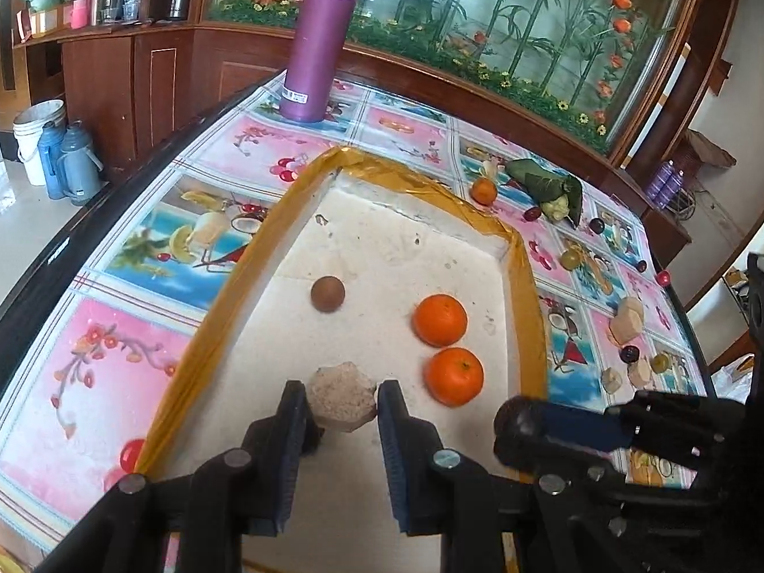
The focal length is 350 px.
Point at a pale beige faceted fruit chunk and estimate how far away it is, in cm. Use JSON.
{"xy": [343, 394], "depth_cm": 11.3}
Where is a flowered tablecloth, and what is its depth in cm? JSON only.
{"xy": [104, 364], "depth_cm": 16.6}
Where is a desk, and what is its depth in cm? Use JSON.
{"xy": [75, 364], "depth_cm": 15.9}
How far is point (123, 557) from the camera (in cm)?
4.3
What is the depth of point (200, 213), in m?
0.258
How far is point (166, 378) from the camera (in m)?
0.173
